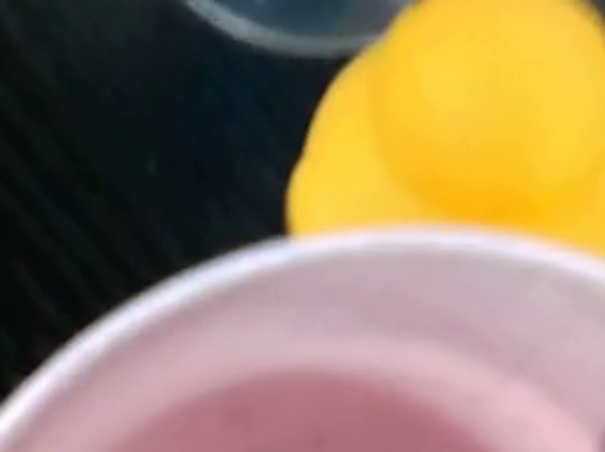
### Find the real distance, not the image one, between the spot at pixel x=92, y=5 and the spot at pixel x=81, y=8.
Approximately 0.2 cm.

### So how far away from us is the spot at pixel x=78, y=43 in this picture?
Approximately 23.0 cm.

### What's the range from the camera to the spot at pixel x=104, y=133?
Approximately 22.8 cm.

